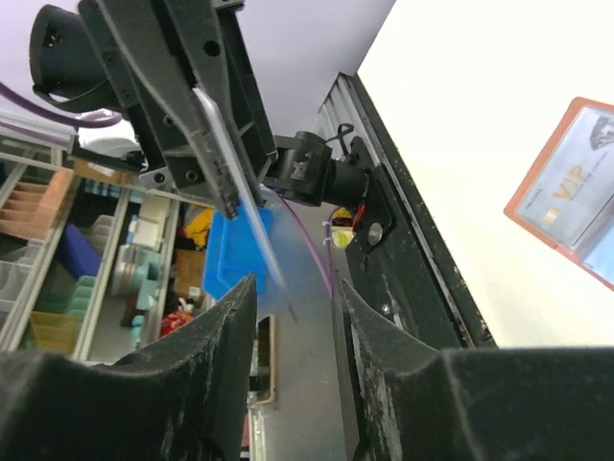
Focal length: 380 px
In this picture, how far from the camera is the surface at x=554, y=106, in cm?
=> 30.6 centimeters.
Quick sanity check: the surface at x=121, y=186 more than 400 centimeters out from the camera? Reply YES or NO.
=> NO.
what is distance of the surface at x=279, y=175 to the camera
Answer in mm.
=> 466 millimeters.
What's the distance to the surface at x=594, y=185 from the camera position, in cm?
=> 25.9 centimeters.
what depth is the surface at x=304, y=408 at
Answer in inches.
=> 23.0 inches.
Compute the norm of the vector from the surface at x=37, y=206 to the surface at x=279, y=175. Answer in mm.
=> 2385 millimeters.
